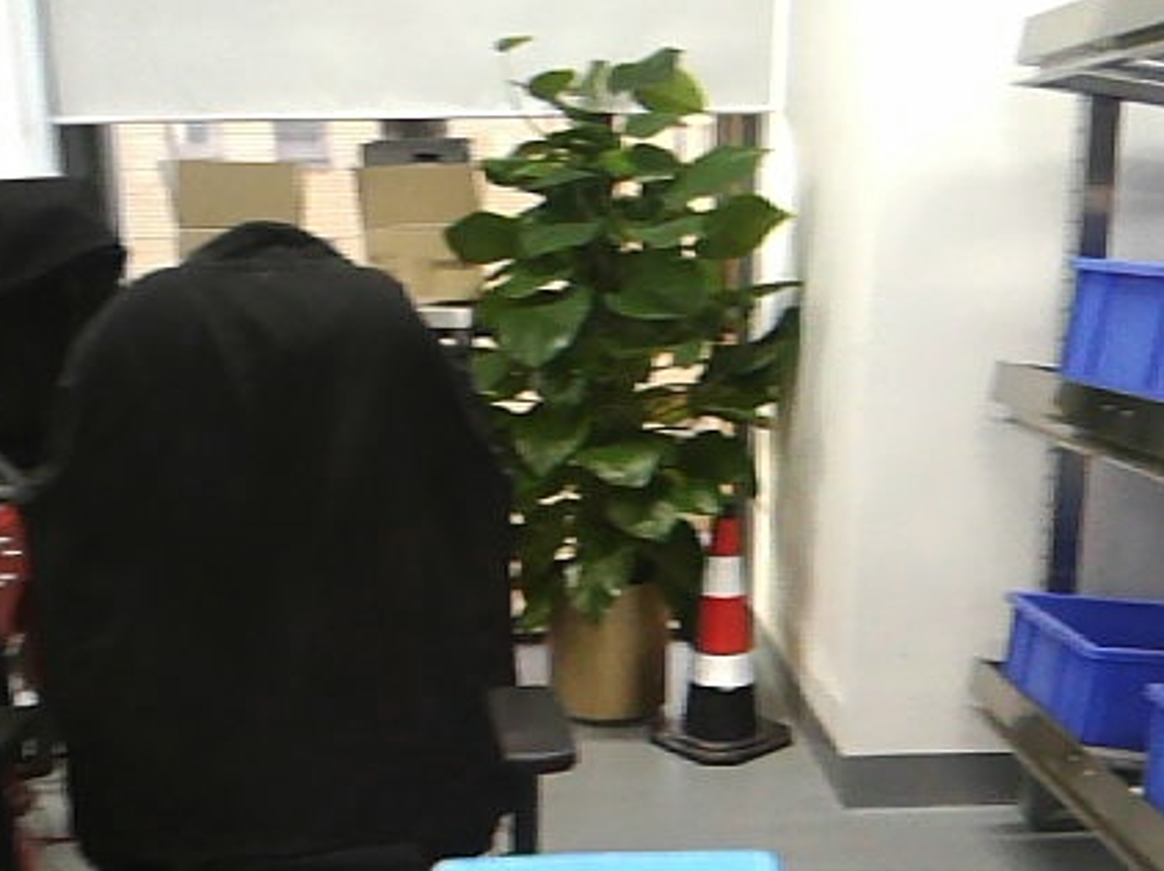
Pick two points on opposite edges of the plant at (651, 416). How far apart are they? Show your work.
Actual span ≈ 117.3 cm
Opposite edges: (586, 69), (689, 613)
Span in the image = √((689 − 586)² + (613 − 69)²) = 554 px
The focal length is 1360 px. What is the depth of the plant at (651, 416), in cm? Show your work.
Distance = focal length × actual span / span in the image = 1360 × 117.3 / 554 = 288.0 cm
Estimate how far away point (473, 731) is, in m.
1.598
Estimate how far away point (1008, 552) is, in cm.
249.0
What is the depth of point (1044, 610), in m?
2.296
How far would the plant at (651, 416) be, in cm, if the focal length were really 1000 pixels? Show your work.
Distance = focal length × actual span / span in the image = 1000 × 117.3 / 554 = 211.7 cm
